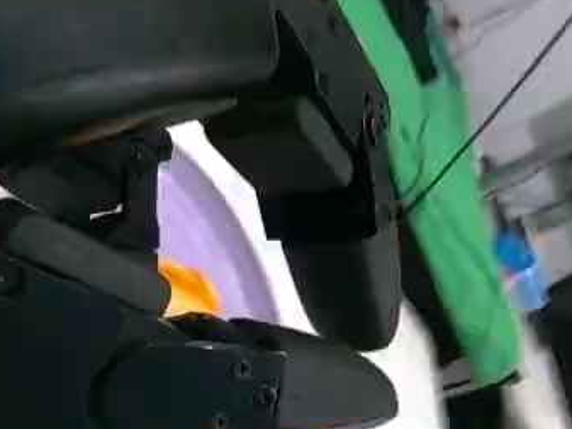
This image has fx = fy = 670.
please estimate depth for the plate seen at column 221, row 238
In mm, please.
The depth is 419 mm.
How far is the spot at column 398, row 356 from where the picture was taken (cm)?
I'd say 71.1 cm.
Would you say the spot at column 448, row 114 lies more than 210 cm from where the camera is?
no
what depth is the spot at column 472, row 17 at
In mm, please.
Depth: 1786 mm.
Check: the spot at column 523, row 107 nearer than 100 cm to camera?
no
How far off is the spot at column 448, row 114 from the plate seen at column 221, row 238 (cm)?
It comes to 75.8 cm.
